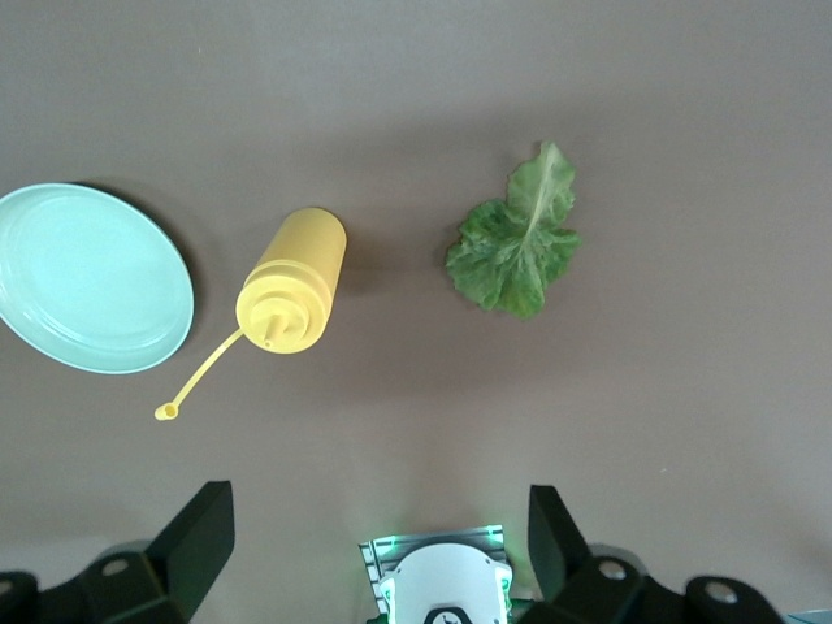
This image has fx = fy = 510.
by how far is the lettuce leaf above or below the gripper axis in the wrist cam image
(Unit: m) up 0.092 meters
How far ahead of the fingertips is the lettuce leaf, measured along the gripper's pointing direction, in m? 0.324 meters
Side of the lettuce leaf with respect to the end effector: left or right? right
